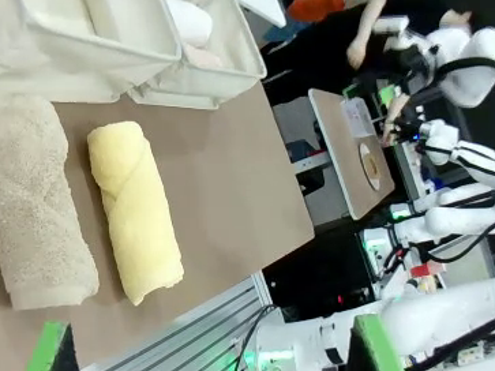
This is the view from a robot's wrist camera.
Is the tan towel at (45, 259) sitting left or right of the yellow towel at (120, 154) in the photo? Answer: left
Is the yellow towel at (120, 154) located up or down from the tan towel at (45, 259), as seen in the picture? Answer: up
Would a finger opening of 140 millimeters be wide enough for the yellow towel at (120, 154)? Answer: Yes
